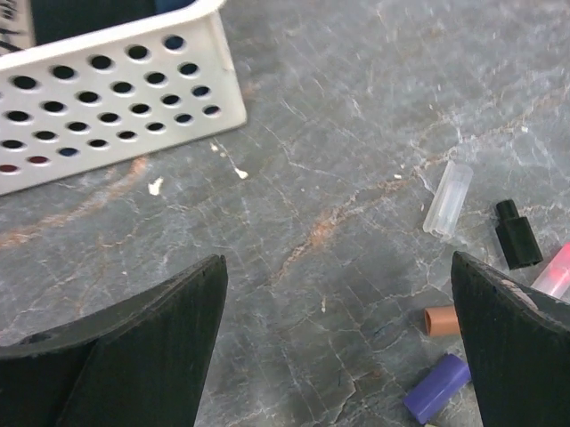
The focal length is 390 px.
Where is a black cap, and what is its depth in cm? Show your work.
Location: (517, 239)
Edge pixels: (503, 201), (527, 266)
Size in the image = √((527 − 503)² + (266 − 201)²) = 69 px
Physical size ≈ 3.4 cm
Depth = focal length × physical size ÷ size in the image = 390 × 3.4 ÷ 69 = 19.2 cm
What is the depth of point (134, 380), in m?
0.083
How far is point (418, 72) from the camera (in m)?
0.236
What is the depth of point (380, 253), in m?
0.192
